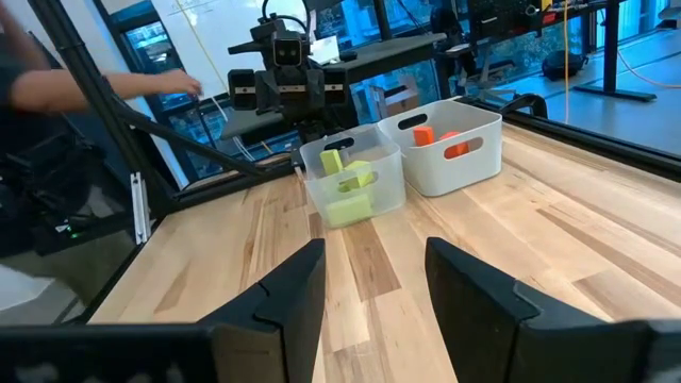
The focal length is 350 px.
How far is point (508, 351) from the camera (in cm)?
6.1
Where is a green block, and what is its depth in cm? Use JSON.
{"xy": [348, 211], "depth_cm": 48.4}
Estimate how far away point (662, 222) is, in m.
0.327
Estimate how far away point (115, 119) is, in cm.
66.1
